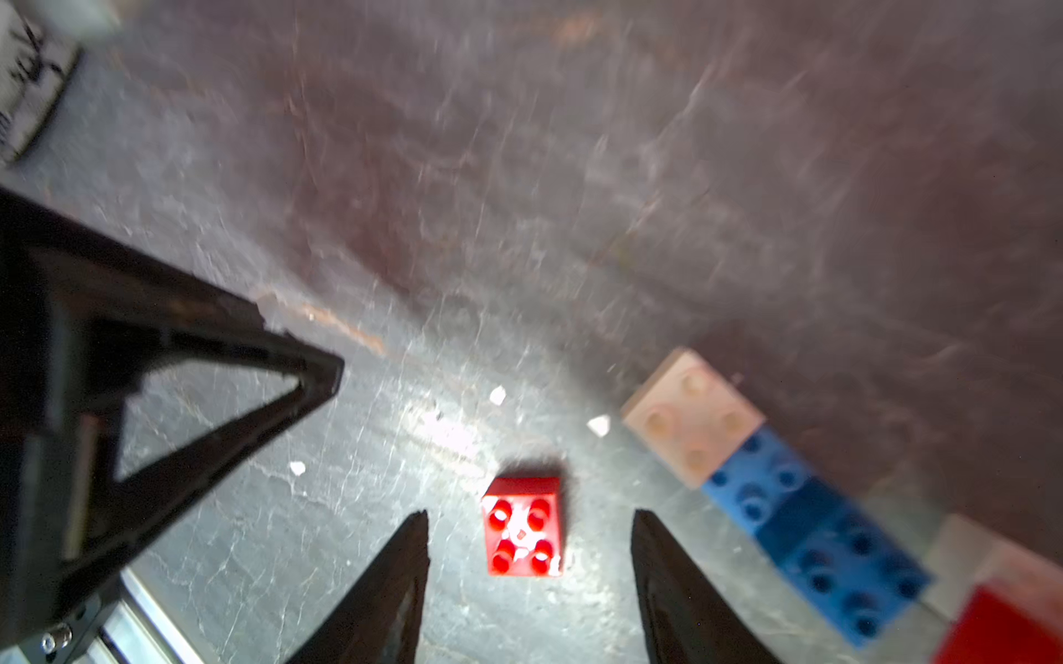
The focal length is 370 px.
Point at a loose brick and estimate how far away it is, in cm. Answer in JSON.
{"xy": [522, 525], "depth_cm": 15.5}
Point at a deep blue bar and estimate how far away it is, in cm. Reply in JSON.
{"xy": [816, 528], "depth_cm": 11.9}
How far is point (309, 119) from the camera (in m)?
0.196
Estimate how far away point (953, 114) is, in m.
0.143
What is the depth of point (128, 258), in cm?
12.0
